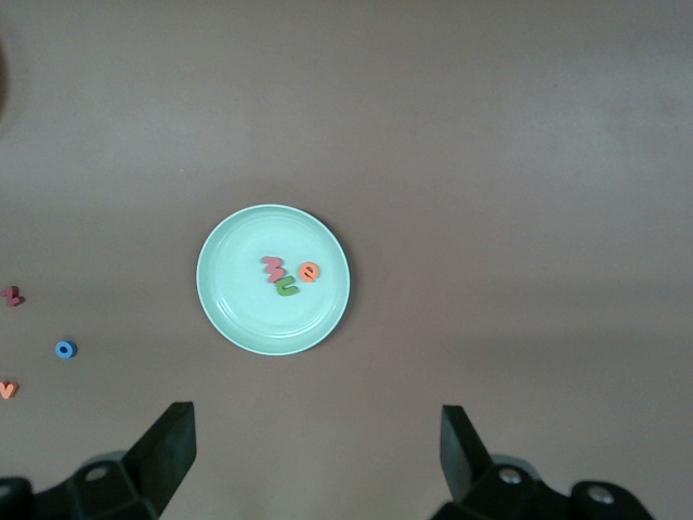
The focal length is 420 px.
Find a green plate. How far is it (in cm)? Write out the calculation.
Position in the image: (222, 320)
Opposite edges: (199, 255), (347, 304)
Size in the image = √((347 - 199)² + (304 - 255)²) = 156 px
Actual size ≈ 20.0 cm
Distance from the camera = focal length · actual size / size in the image = 420 · 20.0 / 156 = 53.8 cm
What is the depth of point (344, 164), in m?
0.533
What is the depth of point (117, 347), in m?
0.593
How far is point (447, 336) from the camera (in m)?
0.564
